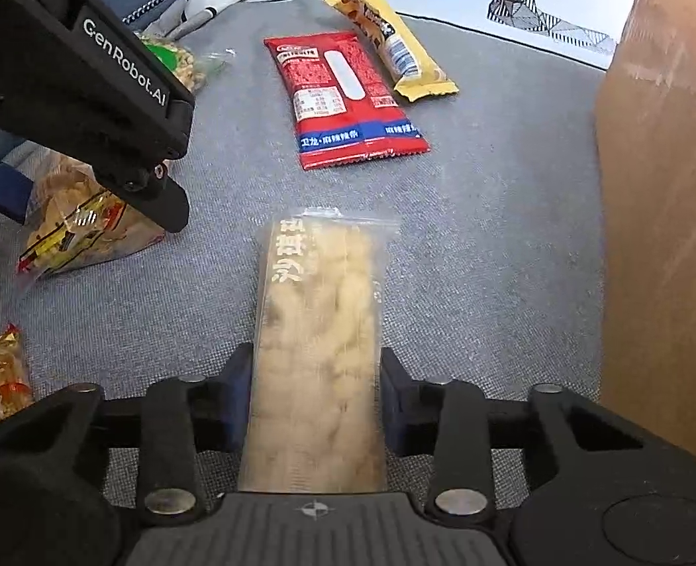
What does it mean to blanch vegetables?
Boil briefly, then chill in ice water
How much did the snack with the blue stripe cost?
Can't tell from the photo
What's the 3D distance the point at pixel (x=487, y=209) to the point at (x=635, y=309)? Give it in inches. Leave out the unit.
3.5
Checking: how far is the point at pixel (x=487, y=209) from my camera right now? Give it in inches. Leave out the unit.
8.9
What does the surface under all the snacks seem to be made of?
It seems to be made of woven fabric.
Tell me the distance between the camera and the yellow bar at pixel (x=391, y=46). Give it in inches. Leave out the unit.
10.9
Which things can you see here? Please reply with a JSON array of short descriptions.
["pale snack bar in a clear wrapper", "red packet with a blue stripe", "yellow packet", "clear bag of snacks with red and yellow printing", "partly visible green packet", "shiny red and gold wrapper", "brown cardboard-like object", "grey fabric surface", "black gripper"]
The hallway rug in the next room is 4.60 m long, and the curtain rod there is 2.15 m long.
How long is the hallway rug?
The hallway rug is 4.60 m long.
